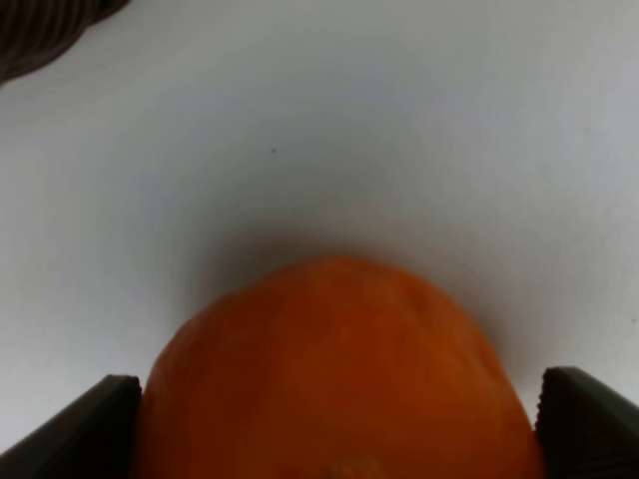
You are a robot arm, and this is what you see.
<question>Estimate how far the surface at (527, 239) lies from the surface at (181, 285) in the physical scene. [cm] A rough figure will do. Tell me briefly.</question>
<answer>Straight-line distance, the surface at (181, 285) to the surface at (527, 239): 8 cm.</answer>
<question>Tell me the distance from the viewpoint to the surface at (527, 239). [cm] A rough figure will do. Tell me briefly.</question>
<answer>In this image, the depth of the surface at (527, 239) is roughly 13 cm.</answer>
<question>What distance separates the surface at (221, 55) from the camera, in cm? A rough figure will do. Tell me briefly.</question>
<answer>The surface at (221, 55) has a depth from the camera of 12 cm.</answer>
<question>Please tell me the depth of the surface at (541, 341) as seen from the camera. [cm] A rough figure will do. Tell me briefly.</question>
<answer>The camera sees the surface at (541, 341) at a depth of 13 cm.</answer>
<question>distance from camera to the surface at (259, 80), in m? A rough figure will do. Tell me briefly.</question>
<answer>From the lens, the surface at (259, 80) is about 0.12 m away.</answer>
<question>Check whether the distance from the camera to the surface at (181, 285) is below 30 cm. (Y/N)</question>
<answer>Y.</answer>
